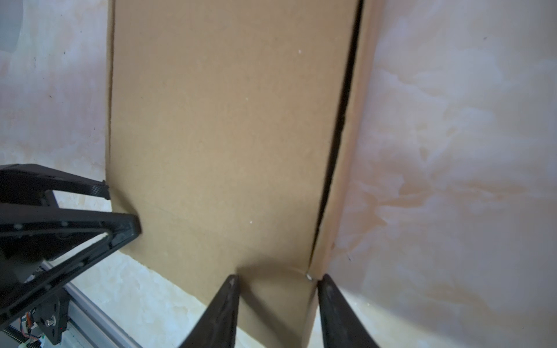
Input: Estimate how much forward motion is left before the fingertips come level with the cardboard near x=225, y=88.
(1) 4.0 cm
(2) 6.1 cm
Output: (1) 4.0 cm
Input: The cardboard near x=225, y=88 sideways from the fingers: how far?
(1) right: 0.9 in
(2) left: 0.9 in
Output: (2) left: 0.9 in
